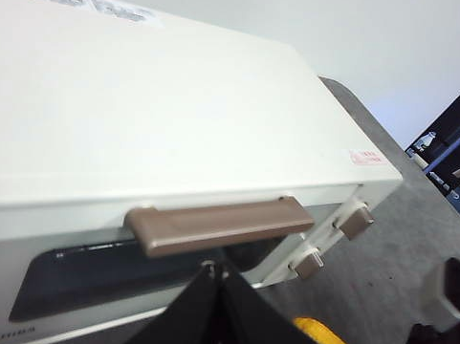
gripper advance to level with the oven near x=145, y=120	6.5 in.
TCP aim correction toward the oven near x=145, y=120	Left 1.8 in, up 0.6 in.
